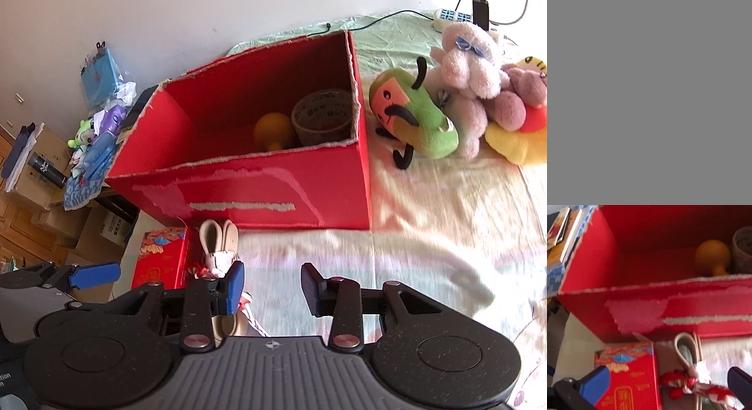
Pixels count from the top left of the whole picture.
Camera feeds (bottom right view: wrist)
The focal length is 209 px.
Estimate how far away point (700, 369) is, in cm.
22.2
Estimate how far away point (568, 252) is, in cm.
46.7
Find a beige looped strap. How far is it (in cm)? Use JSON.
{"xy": [687, 348], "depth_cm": 24.5}
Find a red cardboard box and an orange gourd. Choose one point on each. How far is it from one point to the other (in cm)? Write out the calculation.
Red cardboard box: pixel (692, 311), depth ~ 21.8 cm
Orange gourd: pixel (712, 255), depth ~ 28.9 cm
Difference across the image ~ 9.2 cm
Depth difference = 28.9 - 21.8 = 7.1 cm
Straight-line distance = sqrt(difference across the image**2 + depth difference**2) = sqrt(9.2**2 + 7.1**2) = 11.6 cm
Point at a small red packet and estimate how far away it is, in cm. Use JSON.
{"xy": [631, 387], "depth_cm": 22.7}
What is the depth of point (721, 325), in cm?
24.6
